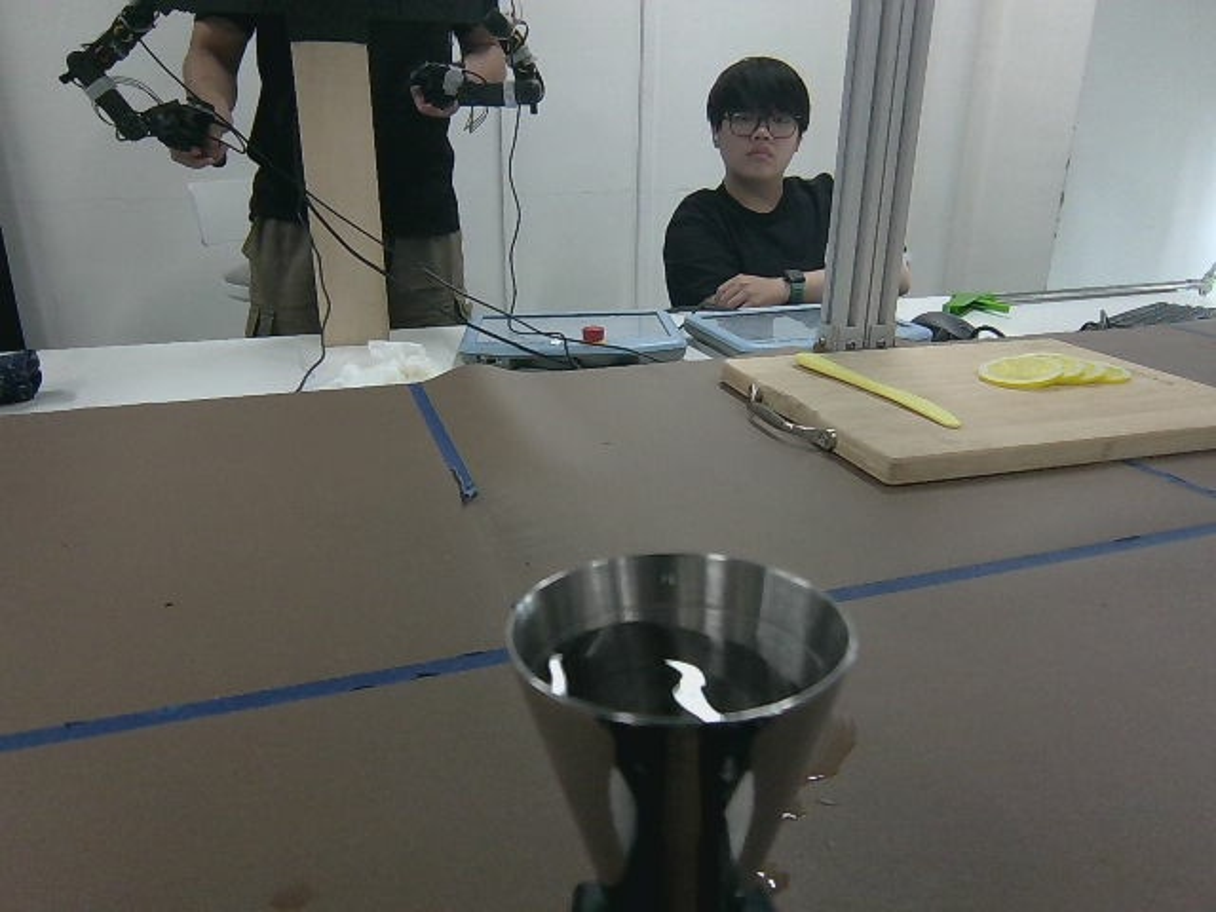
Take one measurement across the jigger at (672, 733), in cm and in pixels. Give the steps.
Real size: about 4.6 cm
Edges: (542, 733), (817, 733)
Apparent size = 817 - 542 = 275 px
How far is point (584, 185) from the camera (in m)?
2.586
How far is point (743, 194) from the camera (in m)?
1.807
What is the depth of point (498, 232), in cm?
254.5
